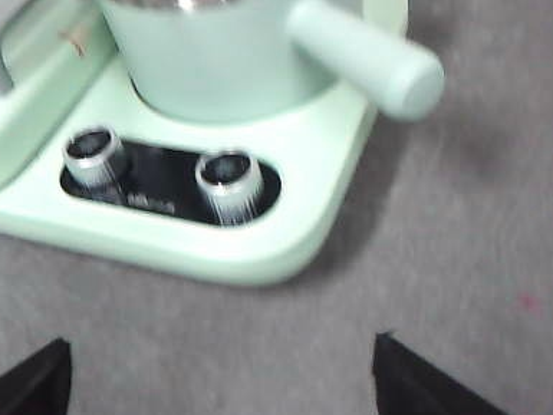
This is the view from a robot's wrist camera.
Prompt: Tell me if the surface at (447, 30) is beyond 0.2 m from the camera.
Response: Yes

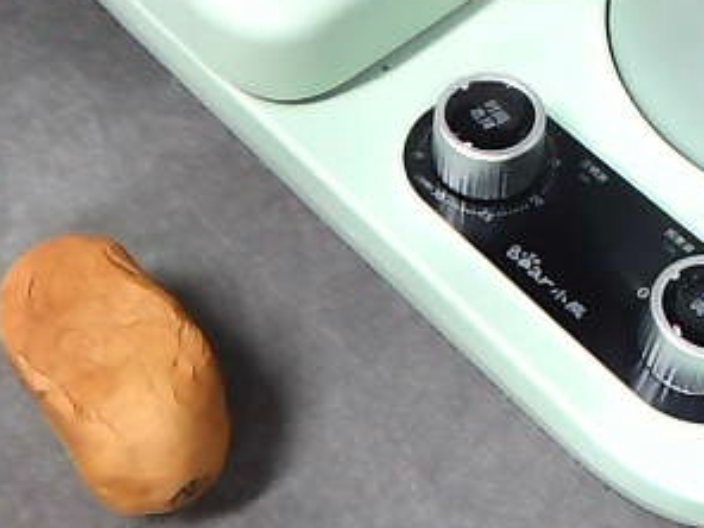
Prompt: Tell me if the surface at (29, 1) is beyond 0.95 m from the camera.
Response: No

